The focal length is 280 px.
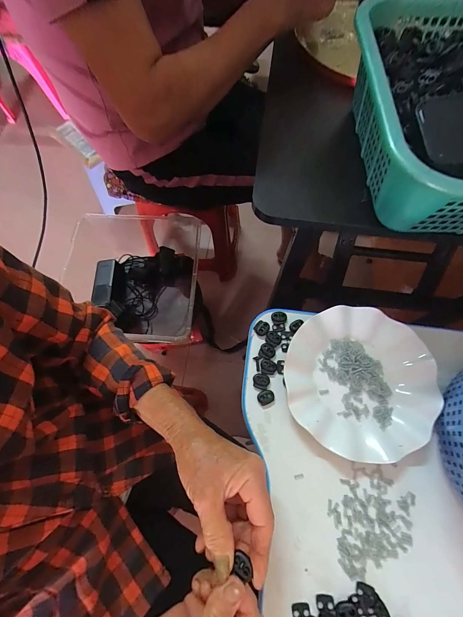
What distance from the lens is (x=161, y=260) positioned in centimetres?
72.3

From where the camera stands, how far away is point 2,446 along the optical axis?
0.696 feet

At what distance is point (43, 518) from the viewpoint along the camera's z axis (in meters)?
0.257

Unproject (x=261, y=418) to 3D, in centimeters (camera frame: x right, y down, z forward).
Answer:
(3.8, 13.8, 34.6)

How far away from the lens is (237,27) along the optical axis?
14.81 inches

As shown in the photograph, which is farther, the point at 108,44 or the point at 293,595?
the point at 108,44

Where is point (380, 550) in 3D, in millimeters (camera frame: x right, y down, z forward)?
(160, 260, 296)

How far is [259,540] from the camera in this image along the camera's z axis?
231 mm

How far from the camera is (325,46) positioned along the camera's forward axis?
0.487 meters

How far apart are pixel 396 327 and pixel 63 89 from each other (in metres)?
0.642

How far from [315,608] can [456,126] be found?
49.5 centimetres

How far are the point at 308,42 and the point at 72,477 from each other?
75.9cm

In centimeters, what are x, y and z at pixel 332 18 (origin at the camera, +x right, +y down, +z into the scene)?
(18.8, -54.1, 51.8)

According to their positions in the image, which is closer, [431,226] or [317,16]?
[431,226]

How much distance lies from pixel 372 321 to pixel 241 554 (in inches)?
11.68

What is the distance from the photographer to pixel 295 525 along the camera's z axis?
1.003 feet

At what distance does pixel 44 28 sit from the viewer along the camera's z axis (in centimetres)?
37.2

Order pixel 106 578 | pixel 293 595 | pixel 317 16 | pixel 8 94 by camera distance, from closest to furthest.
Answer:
pixel 293 595, pixel 106 578, pixel 317 16, pixel 8 94

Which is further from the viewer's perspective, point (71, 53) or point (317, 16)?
point (317, 16)

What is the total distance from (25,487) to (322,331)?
36.7 cm

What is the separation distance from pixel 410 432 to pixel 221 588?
0.833 feet

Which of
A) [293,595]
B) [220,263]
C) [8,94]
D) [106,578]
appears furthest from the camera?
[8,94]

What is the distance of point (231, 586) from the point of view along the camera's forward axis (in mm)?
219
